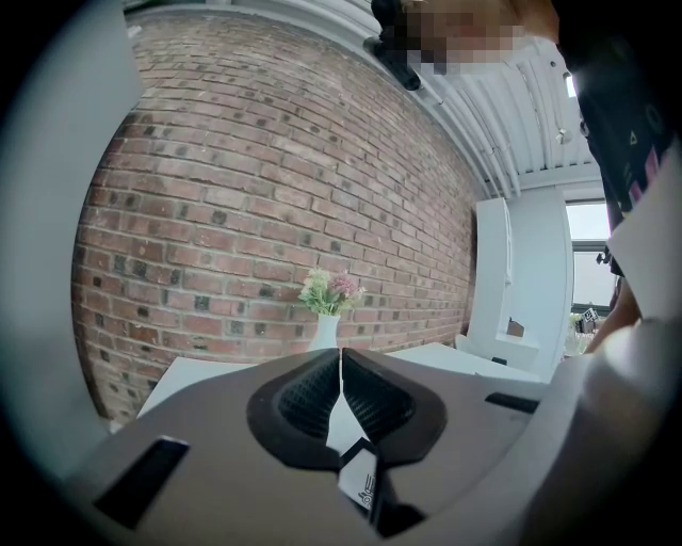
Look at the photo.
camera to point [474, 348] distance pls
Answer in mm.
1093
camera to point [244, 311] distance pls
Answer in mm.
422
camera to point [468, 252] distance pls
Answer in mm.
1266
